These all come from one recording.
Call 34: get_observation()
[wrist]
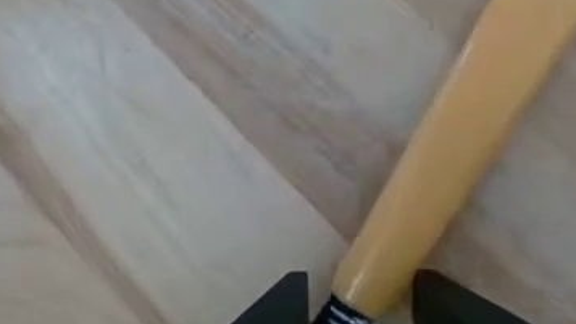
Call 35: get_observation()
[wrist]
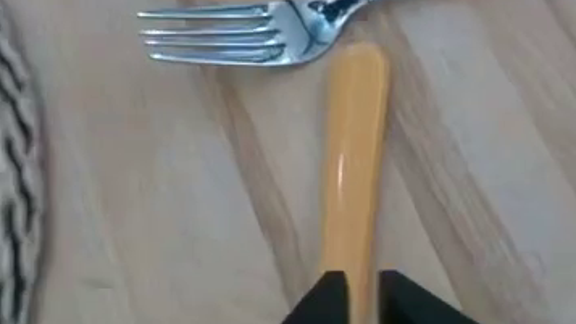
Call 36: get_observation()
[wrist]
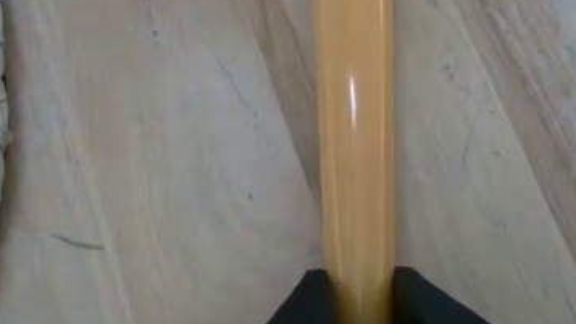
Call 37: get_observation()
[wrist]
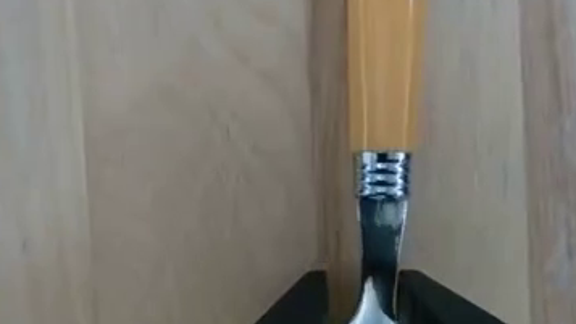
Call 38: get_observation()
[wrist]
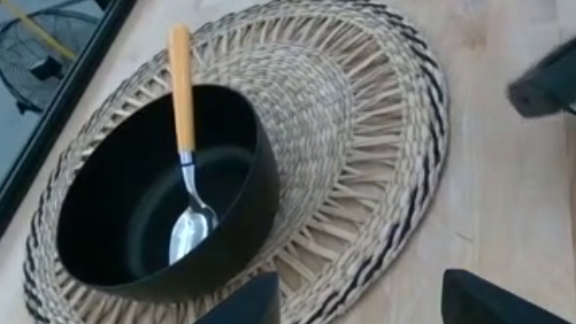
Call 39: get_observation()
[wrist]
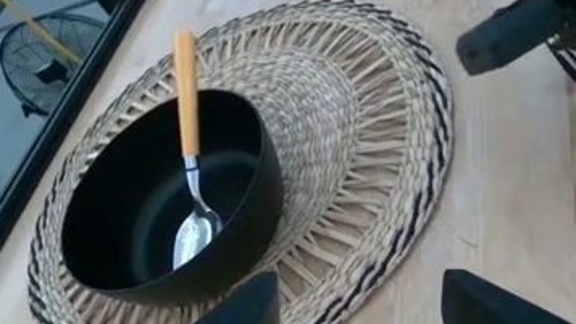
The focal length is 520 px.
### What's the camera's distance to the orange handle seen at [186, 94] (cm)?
37.6 cm

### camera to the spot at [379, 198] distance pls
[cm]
32.7 cm

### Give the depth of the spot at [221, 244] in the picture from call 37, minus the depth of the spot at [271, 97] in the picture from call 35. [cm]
-7.3 cm

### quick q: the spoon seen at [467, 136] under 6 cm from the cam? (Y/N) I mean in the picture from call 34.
N

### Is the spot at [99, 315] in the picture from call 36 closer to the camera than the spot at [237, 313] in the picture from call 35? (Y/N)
Y

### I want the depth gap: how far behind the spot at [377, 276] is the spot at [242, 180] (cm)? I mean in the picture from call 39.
9.7 cm

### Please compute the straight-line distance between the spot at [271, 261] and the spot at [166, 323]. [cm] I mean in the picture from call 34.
2.8 cm

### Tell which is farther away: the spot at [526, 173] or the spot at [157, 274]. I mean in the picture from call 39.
the spot at [157, 274]

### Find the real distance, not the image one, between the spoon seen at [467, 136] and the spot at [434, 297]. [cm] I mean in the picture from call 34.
3.4 cm

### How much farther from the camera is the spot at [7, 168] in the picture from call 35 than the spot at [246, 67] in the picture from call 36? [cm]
5.9 cm

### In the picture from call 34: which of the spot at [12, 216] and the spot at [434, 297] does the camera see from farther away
the spot at [12, 216]

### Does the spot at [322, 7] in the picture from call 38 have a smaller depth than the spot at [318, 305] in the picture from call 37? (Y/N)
N

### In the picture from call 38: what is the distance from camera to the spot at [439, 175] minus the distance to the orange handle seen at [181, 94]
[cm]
-5.3 cm

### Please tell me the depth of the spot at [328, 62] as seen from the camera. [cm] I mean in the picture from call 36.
10.6 cm

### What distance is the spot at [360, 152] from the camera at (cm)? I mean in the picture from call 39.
35.9 cm

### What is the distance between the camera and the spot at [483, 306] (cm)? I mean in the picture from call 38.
8.3 cm

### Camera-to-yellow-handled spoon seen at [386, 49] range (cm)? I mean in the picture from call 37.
10.1 cm

